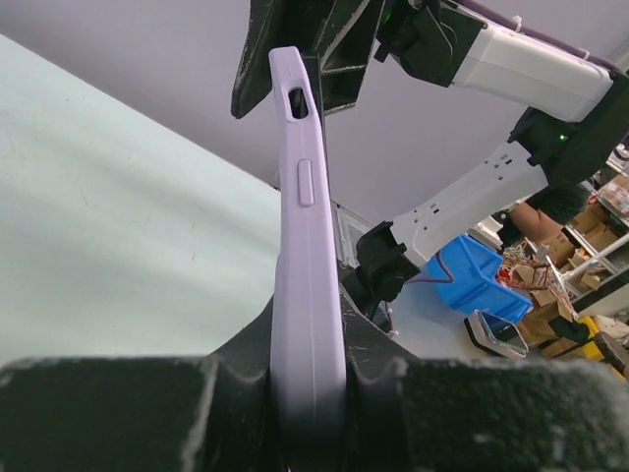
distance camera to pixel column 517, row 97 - 375mm.
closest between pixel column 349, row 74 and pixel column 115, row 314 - Pixel column 349, row 74.
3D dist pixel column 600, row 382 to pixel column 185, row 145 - 695mm.
